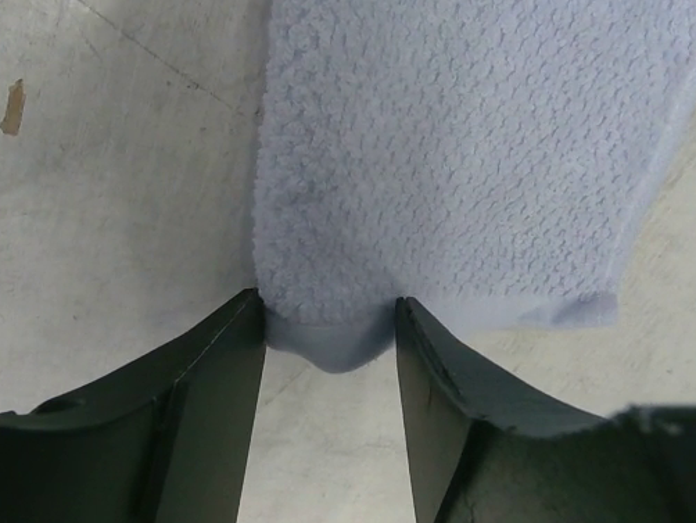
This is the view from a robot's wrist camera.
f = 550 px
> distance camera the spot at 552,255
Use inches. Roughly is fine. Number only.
6
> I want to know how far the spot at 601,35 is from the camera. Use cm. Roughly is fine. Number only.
13
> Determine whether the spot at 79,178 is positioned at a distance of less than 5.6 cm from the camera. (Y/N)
N.
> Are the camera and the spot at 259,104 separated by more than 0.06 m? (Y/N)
Y.
